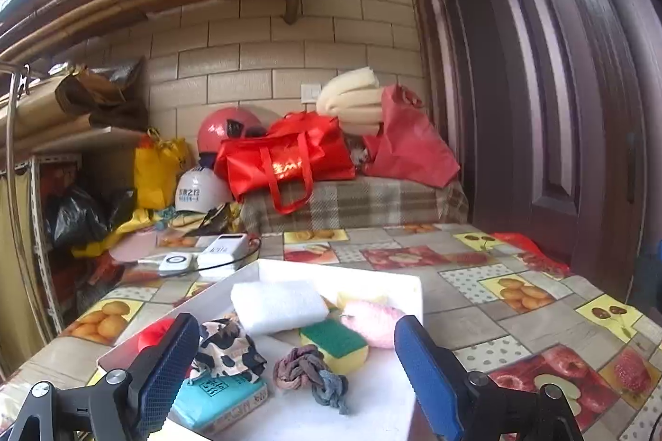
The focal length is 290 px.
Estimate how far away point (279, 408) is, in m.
0.211
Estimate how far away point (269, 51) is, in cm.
102.4
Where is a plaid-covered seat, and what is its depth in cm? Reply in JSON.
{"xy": [361, 201], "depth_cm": 86.0}
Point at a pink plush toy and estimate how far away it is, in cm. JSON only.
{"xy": [375, 321], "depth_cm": 26.4}
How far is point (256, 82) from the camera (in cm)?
106.0
